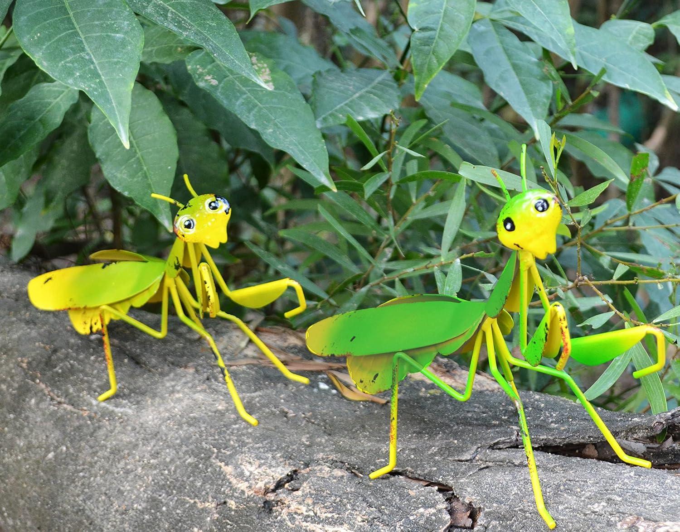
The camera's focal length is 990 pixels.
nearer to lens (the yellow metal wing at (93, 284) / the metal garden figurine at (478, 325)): metal garden figurine
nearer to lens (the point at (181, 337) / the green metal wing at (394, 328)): green metal wing at (394, 328)
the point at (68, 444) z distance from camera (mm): 729
